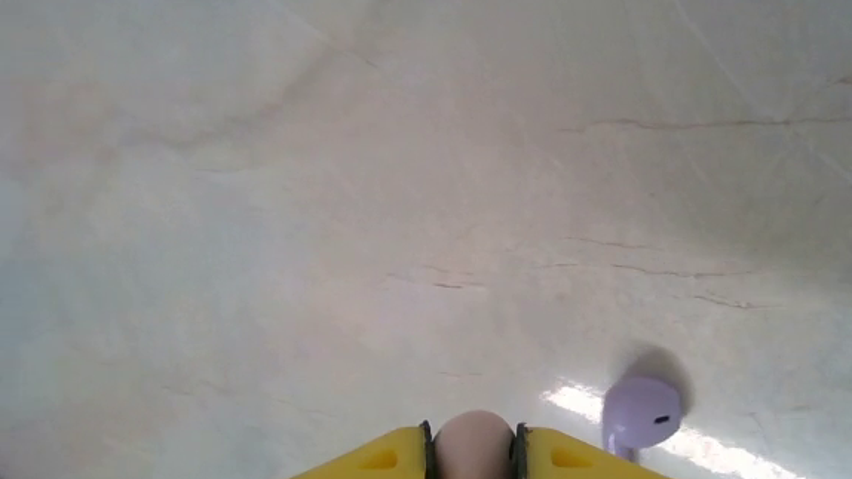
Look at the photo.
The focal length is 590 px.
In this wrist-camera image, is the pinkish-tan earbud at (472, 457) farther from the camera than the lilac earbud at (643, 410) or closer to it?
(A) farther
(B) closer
B
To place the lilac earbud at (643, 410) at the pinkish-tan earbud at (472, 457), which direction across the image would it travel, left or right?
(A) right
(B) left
B
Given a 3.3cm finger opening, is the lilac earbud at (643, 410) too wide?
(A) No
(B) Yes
A
